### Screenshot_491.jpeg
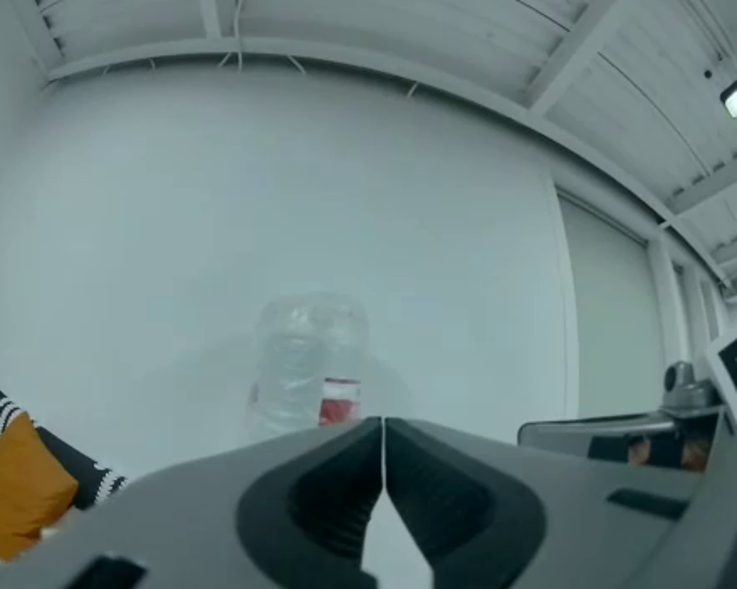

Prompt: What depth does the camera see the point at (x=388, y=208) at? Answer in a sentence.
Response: I'd estimate 97.6 cm.

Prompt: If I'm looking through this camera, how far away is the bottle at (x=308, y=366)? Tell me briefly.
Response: About 49.4 cm from the camera.

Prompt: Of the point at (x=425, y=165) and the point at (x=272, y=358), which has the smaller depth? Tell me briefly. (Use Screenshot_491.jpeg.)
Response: Looks like the point at (x=272, y=358).

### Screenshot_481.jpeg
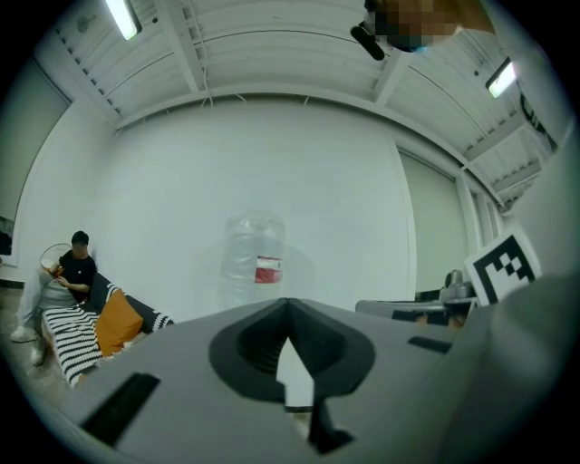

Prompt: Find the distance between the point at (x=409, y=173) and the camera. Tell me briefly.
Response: Maybe 116.6 cm.

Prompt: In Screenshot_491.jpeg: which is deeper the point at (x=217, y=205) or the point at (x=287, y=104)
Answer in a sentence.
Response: The point at (x=287, y=104) is further.

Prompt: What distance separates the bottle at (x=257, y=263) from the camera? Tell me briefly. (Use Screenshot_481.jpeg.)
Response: Depth: 48.1 cm.

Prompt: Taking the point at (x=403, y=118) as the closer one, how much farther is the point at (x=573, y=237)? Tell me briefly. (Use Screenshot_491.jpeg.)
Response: Around 18.1 cm deeper.

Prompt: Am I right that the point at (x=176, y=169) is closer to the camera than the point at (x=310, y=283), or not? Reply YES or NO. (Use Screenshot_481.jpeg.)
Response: NO

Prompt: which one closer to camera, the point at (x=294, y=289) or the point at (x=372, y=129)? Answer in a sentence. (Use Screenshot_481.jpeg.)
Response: The point at (x=294, y=289) is in front.

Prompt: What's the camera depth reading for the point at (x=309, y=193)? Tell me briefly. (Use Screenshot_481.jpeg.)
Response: 86.4 cm or so.

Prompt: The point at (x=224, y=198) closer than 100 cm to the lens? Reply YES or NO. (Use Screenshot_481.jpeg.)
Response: YES

